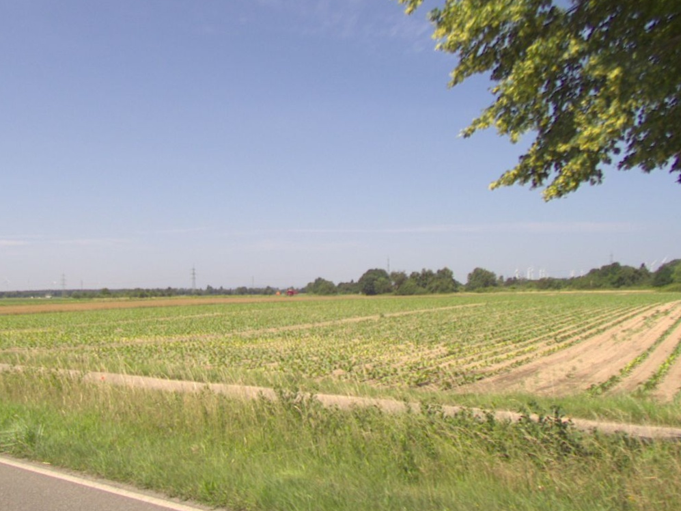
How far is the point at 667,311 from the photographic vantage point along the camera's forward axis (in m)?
60.1

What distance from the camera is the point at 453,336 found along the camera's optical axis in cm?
3973

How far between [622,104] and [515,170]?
1050 millimetres

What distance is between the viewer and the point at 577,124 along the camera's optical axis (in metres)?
6.39

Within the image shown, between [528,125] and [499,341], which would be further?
[499,341]

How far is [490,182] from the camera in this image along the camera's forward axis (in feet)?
21.9

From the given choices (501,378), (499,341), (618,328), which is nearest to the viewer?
(501,378)

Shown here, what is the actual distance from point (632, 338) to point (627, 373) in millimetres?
16088

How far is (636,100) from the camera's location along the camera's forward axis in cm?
561

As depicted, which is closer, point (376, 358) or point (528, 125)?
point (528, 125)

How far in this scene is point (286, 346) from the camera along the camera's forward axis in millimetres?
34261

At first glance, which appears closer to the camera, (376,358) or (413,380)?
(413,380)

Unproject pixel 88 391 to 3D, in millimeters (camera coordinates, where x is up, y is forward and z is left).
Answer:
(-2102, 10298, 4013)

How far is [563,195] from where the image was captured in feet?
20.7

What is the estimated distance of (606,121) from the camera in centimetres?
616

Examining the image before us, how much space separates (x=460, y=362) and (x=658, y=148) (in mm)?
18903

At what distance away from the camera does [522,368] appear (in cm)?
2253

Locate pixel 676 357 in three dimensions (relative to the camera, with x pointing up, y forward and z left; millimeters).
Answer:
(-3395, 24848, -11010)

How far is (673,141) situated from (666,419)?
5.80m

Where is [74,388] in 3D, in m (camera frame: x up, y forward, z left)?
(-2.15, 10.71, 4.43)

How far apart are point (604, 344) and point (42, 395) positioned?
27.9 m

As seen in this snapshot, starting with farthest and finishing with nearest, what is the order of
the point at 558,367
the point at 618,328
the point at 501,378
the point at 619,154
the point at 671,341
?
the point at 618,328 → the point at 671,341 → the point at 558,367 → the point at 501,378 → the point at 619,154

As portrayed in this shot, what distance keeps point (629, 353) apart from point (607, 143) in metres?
22.6
